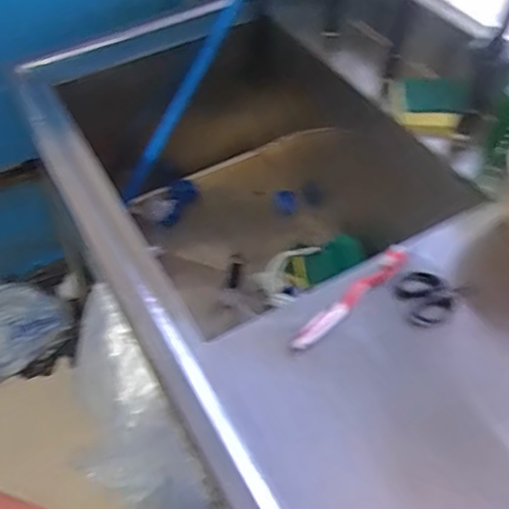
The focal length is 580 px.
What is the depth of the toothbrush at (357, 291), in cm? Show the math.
Edge pixels: (294, 350), (405, 249)
True size across the line of sight ≈ 17.2 cm
Size in the image = √((405 - 294)² + (350 - 249)²) = 150 px
Depth = focal length × true size / size in the image = 580 × 17.2 / 150 = 66.5 cm
